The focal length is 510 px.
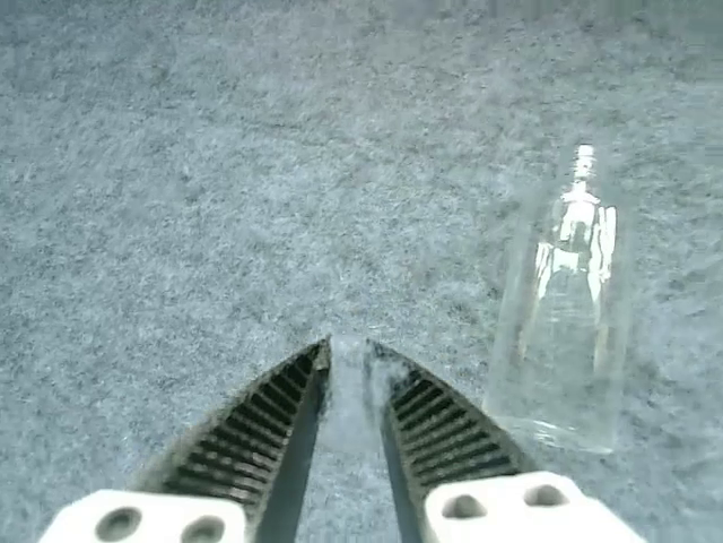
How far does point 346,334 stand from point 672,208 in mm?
144

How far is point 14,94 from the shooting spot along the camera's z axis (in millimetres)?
296

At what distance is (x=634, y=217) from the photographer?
0.212 meters

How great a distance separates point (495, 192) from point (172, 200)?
0.155 meters

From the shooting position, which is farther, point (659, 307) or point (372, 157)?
point (372, 157)

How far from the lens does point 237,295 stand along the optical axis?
0.747 ft

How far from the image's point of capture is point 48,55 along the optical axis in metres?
0.303

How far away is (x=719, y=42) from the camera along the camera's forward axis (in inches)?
9.37

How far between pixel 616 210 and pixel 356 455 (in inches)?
5.74

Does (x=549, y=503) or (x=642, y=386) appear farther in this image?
(x=642, y=386)

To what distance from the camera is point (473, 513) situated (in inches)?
3.03

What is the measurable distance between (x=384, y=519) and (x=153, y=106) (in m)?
0.234

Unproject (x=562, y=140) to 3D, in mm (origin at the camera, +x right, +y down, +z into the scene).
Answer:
(90, -59, 231)

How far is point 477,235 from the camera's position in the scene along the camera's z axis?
0.220 metres

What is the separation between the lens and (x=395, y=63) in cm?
26.2

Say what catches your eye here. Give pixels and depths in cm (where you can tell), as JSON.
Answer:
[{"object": "grey carpet", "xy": [171, 170], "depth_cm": 25.9}, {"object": "uncapped clear plastic bottle", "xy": [566, 307]}]

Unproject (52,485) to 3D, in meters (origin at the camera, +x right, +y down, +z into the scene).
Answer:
(-0.128, 0.088, 0.210)

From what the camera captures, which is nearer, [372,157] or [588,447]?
[588,447]
